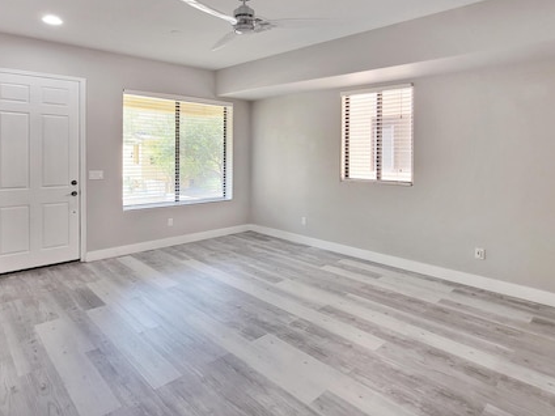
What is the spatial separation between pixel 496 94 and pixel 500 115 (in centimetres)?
22

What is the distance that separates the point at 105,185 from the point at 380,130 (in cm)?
376

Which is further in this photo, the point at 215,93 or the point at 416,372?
the point at 215,93

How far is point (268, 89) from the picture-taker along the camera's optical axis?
558cm

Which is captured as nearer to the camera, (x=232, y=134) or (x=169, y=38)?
(x=169, y=38)

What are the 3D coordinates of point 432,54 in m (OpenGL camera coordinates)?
(1.49, 1.49, -3.69)

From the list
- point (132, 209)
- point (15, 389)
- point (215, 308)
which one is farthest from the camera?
point (132, 209)

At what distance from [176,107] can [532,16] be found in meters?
4.49

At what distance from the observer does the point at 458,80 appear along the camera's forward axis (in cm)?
423

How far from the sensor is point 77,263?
15.7 ft

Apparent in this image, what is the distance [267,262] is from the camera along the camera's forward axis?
5.02 m

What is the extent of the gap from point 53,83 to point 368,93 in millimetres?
4006

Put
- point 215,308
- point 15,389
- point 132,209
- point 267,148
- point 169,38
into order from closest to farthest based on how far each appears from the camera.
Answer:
point 15,389 → point 215,308 → point 169,38 → point 132,209 → point 267,148

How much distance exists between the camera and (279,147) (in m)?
6.30

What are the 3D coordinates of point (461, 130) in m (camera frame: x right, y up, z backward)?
(2.03, 0.87, -4.29)

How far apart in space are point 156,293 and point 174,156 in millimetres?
2673

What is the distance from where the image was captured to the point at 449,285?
4281mm

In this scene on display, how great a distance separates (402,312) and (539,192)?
182 centimetres

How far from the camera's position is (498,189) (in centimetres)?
409

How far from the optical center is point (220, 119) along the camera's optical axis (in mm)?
6444

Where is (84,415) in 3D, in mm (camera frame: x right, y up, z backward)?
(-1061, -1131, -2053)

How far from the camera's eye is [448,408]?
2239 millimetres

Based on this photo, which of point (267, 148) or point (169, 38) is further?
point (267, 148)
